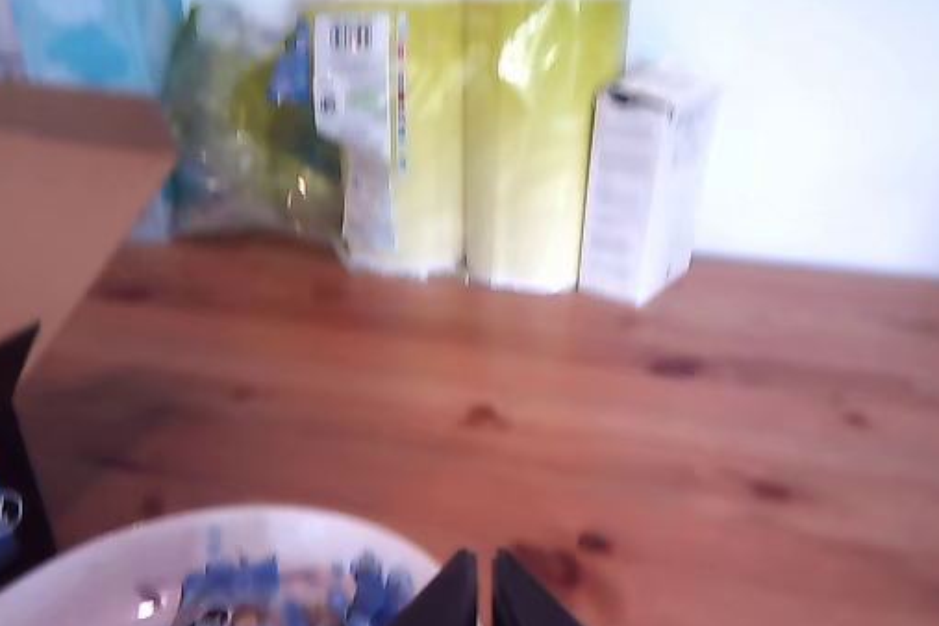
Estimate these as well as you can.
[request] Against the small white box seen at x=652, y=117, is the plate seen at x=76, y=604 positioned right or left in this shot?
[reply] left
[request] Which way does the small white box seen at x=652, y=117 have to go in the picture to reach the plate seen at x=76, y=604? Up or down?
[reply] down
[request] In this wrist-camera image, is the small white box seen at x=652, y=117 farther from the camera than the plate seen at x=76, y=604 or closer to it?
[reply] farther
